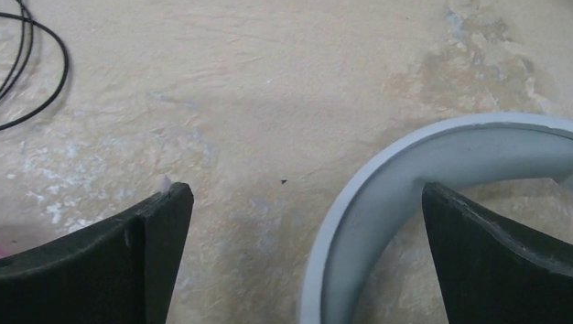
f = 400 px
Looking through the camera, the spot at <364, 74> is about 23 cm away.
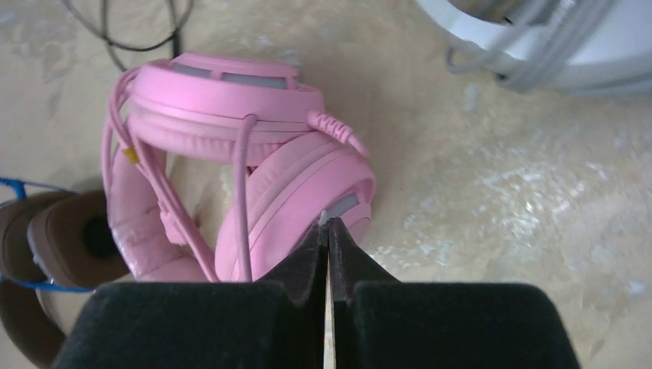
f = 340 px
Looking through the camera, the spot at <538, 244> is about 21 cm away.
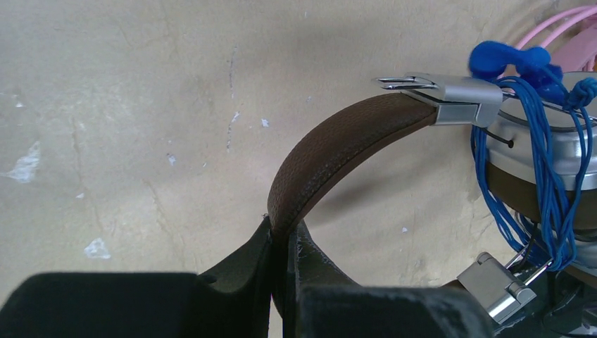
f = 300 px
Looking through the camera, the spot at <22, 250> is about 20 cm away.
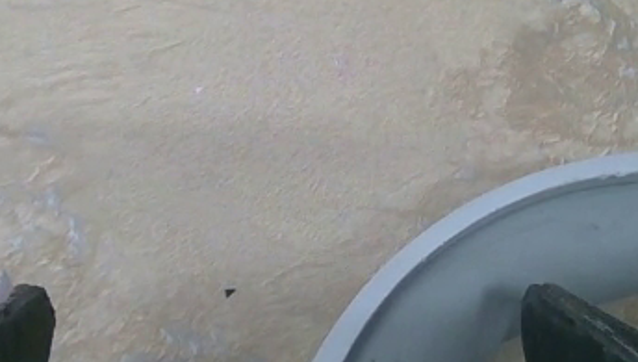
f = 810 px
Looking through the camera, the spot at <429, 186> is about 22 cm away.
